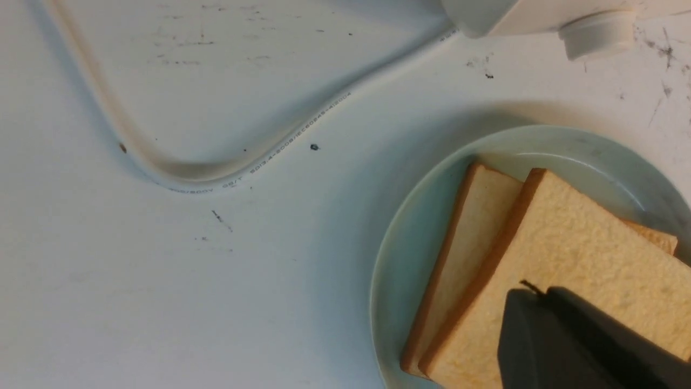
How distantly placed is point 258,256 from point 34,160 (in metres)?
0.120

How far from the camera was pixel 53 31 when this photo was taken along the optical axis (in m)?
0.244

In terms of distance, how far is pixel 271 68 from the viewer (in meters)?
0.256

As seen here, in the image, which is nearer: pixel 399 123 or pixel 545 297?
pixel 545 297

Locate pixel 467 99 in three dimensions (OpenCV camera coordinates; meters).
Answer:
(0.065, -0.055, 0.267)

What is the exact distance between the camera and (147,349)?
24.9 centimetres

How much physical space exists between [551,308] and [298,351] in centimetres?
17.7

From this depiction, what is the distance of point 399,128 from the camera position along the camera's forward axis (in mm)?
263

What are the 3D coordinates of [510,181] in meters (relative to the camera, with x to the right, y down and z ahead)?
(0.082, -0.010, 0.248)

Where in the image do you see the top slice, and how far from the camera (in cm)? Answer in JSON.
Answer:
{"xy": [588, 254], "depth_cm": 23.6}

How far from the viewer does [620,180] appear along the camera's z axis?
27.0 centimetres

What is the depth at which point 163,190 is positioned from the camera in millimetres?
250

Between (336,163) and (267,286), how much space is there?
0.074 meters

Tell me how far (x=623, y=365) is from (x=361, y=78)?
202mm

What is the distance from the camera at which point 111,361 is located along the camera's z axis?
0.247 meters

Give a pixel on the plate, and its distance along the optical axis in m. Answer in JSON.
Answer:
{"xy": [399, 259], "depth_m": 0.261}

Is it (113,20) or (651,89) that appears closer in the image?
(113,20)

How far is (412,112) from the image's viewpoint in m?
0.264
